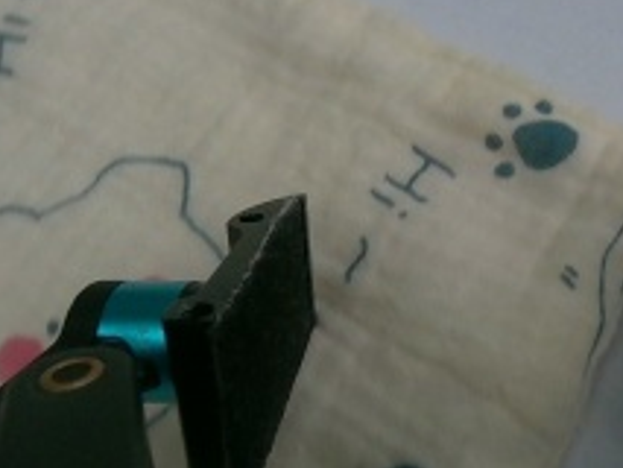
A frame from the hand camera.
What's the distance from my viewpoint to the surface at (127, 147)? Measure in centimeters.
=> 12.8
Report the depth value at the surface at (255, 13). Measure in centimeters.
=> 13.7
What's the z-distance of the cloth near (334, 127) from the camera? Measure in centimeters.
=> 12.2
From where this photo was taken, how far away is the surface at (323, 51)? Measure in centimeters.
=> 12.9
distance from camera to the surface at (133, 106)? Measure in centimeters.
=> 13.2
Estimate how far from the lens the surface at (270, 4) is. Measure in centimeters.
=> 13.7
